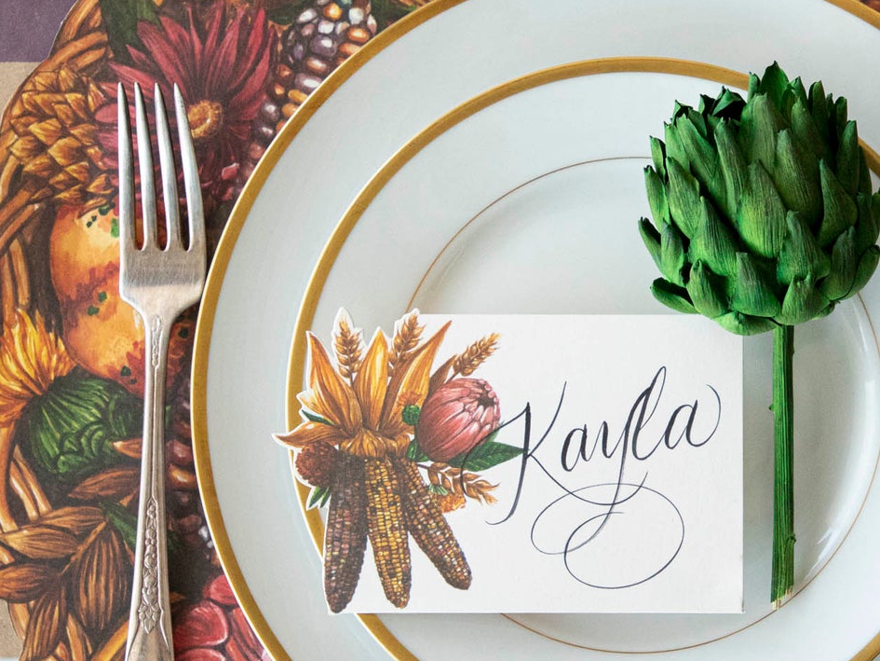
The true length of the white place card, not its pixel size, is 0.121 m.
The camera depth at the silver fork is 0.452 m.
The distance from the smaller white plate at pixel <595, 260> to the white place card at pixel <557, 471> is 0.069 m.
The camera depth at the white place card is 0.413 m.
